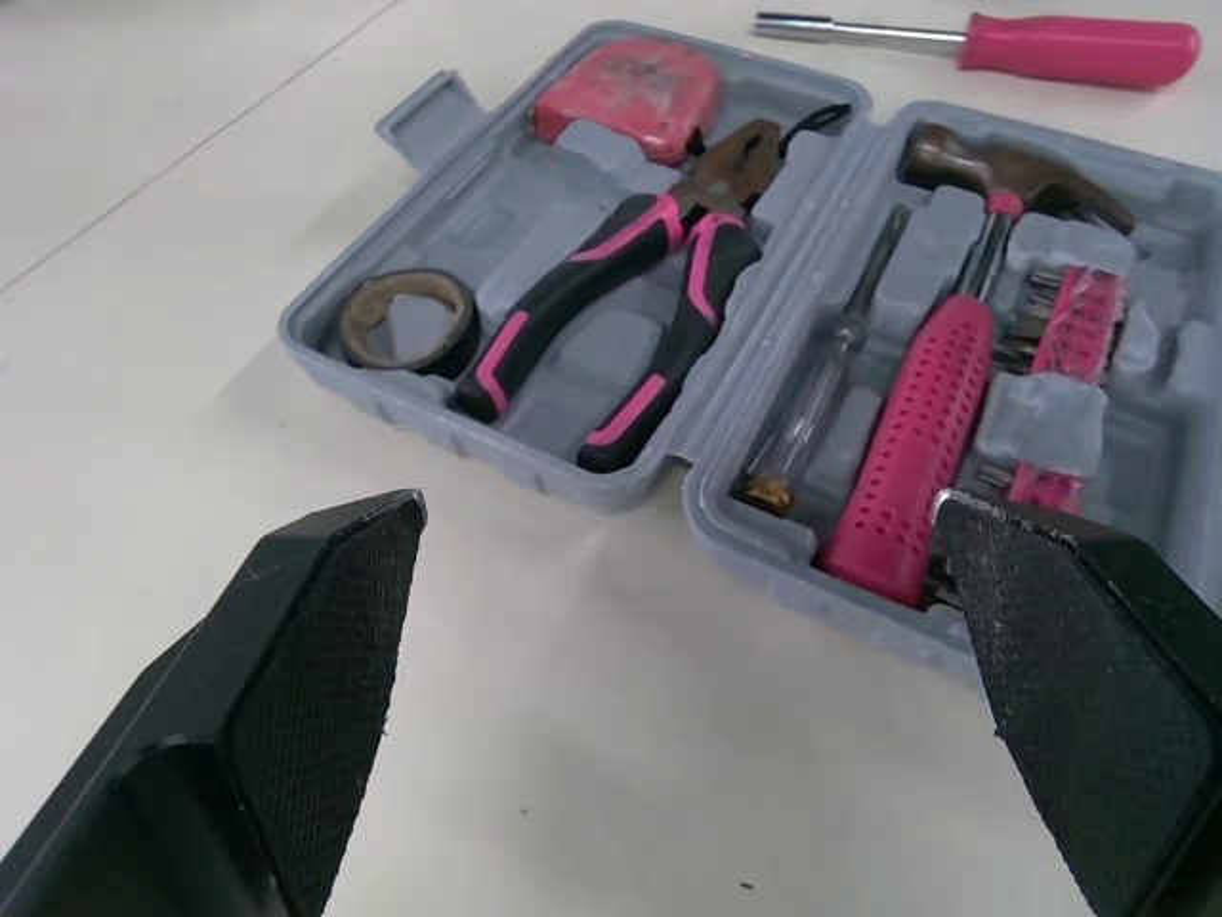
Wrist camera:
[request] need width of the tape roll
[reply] 4.3 centimetres
